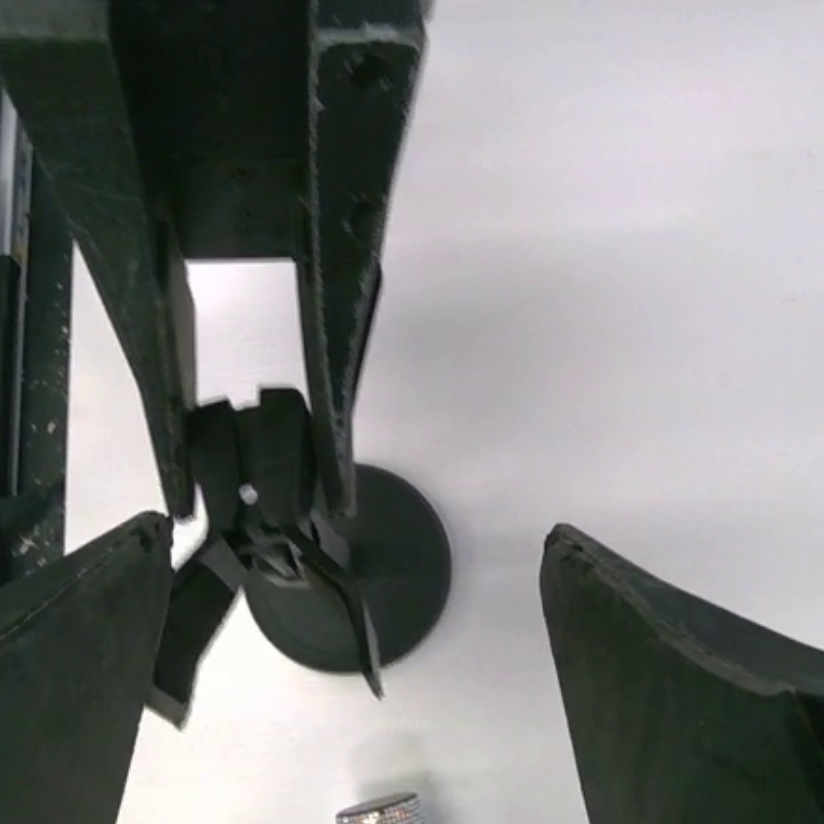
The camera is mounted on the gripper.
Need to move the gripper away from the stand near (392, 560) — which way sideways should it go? left
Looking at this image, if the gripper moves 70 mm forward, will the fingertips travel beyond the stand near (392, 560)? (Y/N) N
